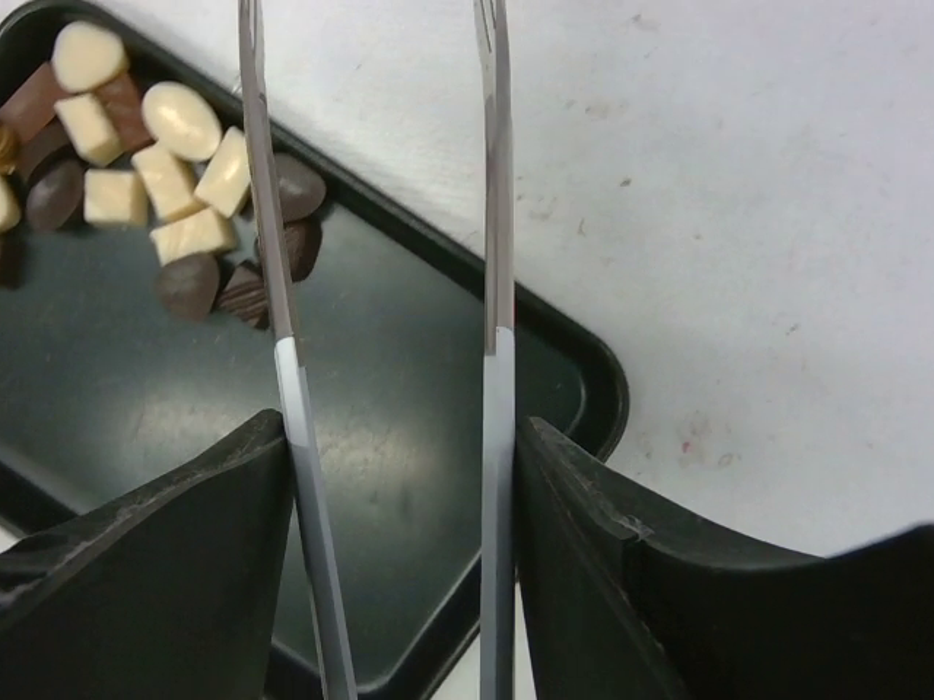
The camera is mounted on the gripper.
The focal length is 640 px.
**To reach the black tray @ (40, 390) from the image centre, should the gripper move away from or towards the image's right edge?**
away from

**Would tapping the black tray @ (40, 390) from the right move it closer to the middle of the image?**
no

